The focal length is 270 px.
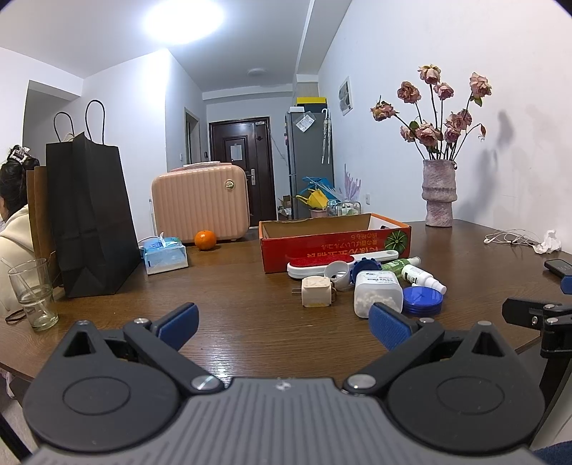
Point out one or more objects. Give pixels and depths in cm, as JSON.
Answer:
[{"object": "ceiling lamp", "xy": [183, 22], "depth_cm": 198.8}]

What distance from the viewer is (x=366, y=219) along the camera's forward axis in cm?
75.7

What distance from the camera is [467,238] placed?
67.1 centimetres

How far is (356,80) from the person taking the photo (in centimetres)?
205.8

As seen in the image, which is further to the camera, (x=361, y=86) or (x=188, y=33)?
(x=188, y=33)

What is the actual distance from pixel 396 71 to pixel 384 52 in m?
0.243

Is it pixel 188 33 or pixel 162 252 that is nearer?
pixel 162 252

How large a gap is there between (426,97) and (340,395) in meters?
1.475

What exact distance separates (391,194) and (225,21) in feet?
8.263

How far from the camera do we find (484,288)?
36.0cm

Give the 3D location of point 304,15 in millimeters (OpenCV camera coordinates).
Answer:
(213, -2431, 2140)

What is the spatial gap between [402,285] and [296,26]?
10.594 feet

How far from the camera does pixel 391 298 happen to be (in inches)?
12.73

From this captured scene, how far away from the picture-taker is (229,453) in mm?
37

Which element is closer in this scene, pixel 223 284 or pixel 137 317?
pixel 137 317

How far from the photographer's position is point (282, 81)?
4.255 meters

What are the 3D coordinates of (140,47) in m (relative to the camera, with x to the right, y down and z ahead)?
(-1.741, -2.306, 2.237)

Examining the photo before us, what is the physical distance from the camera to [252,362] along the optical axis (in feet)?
0.876
